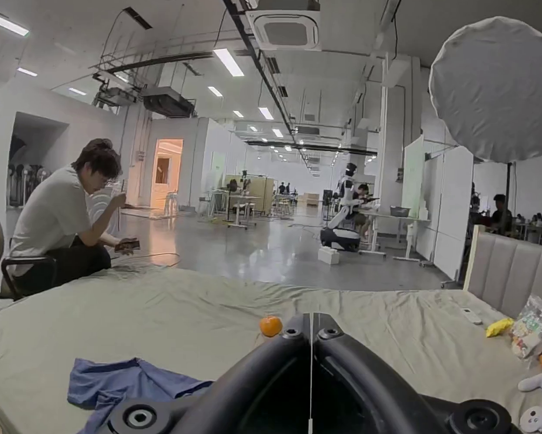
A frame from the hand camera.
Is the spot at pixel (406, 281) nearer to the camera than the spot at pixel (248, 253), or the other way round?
spot at pixel (406, 281)
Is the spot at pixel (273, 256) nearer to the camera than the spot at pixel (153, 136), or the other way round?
spot at pixel (273, 256)
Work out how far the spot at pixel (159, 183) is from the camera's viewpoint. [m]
7.23
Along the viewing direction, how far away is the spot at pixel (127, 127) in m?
6.67
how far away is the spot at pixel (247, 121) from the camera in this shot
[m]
7.68
